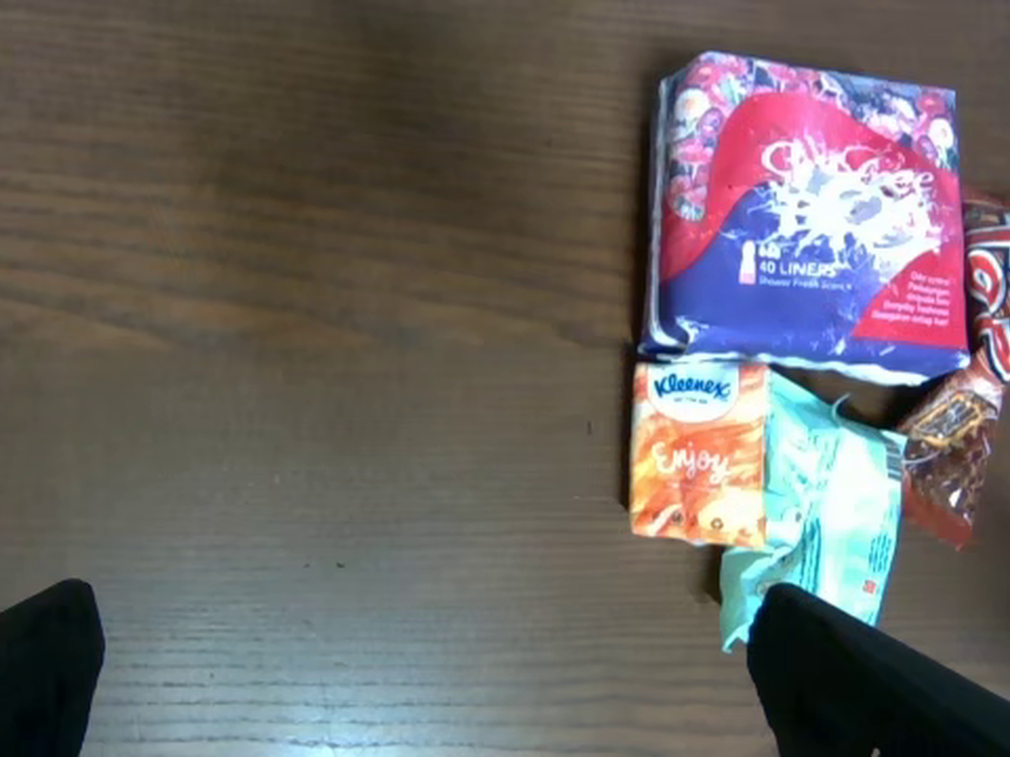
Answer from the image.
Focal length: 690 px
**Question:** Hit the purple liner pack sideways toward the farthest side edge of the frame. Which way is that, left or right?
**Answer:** left

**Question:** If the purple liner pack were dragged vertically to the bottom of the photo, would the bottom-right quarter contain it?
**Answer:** yes

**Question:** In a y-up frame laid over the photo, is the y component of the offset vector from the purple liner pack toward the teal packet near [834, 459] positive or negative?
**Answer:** negative

